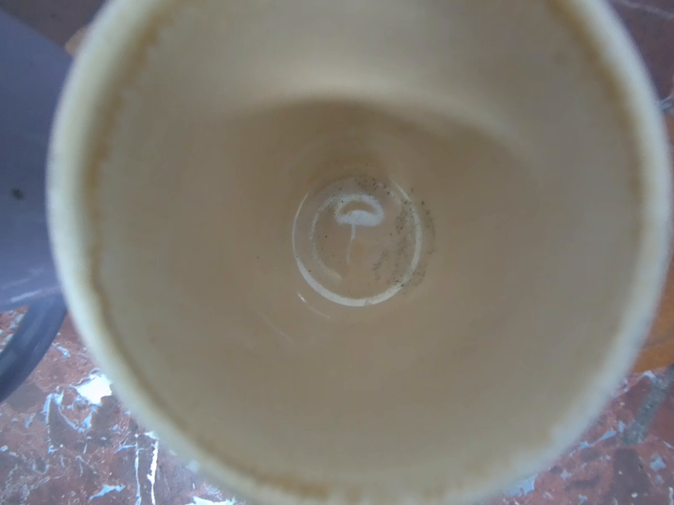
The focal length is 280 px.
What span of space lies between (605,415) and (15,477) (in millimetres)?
327

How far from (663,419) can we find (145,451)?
27.7 cm

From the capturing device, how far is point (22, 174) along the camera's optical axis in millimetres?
67

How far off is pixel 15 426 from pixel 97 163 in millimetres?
214

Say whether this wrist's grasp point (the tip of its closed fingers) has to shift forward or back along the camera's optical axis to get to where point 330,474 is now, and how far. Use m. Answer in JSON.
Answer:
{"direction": "back", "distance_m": 0.049}

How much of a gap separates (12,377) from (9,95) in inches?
3.86

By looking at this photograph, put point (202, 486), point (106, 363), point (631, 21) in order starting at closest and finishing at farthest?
1. point (106, 363)
2. point (631, 21)
3. point (202, 486)

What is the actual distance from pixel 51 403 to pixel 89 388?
2.5cm

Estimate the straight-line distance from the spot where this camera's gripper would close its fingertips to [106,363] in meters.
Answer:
0.073

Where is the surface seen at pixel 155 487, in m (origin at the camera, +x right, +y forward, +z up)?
(-0.102, 0.163, -0.124)

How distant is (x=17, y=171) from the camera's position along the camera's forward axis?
0.066 m

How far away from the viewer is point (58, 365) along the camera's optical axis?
159mm

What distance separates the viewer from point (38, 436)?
16.4 centimetres

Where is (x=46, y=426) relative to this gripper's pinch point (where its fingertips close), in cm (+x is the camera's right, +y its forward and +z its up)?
(-16.4, 6.9, -4.0)

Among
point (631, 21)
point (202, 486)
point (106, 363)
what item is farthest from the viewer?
point (202, 486)

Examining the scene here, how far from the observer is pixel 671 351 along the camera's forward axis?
127mm

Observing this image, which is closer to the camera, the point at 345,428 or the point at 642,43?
the point at 345,428

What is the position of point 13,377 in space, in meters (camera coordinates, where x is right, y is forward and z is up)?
(-0.119, 0.109, -0.043)

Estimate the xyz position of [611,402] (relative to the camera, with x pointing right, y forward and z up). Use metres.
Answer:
(0.143, 0.143, -0.073)

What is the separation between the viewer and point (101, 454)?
16.3 centimetres

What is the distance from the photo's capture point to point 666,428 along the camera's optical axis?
14.3cm

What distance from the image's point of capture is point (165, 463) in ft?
0.530

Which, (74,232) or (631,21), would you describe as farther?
(631,21)

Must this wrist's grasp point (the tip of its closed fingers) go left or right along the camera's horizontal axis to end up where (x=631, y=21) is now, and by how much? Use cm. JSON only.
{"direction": "right", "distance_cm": 13.0}

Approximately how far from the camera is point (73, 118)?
4.1 centimetres

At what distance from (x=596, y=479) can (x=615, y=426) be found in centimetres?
3.0
